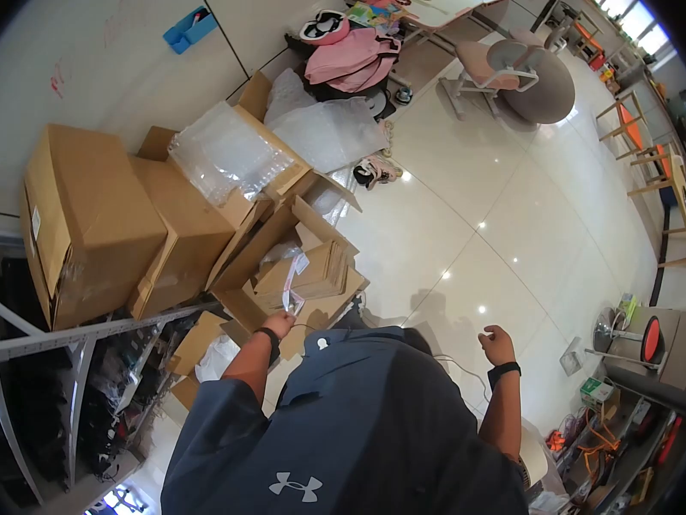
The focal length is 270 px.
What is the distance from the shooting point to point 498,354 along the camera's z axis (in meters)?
0.488

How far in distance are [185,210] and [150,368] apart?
3.595 feet

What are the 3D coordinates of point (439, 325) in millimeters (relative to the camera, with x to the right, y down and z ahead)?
(532, 368, 1347)

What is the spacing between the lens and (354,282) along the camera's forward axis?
45.18 inches

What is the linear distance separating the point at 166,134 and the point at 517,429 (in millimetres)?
1348

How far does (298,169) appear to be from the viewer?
0.953 m

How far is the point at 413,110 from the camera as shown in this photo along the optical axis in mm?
1368

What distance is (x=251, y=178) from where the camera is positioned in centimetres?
85.4

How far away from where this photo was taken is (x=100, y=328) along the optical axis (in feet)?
2.029

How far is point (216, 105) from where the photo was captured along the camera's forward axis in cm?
82.0

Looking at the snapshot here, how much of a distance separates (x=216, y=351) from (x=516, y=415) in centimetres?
135.9

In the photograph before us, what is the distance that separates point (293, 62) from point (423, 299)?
138.6cm

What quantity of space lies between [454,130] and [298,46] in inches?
39.15

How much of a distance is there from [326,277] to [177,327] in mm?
800

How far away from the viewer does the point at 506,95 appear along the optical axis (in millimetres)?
1297

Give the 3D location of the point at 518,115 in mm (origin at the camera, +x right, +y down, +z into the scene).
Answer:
(1215, -987, 1325)

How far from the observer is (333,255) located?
1048mm

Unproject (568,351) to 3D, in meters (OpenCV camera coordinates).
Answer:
(1.512, 0.593, 1.184)
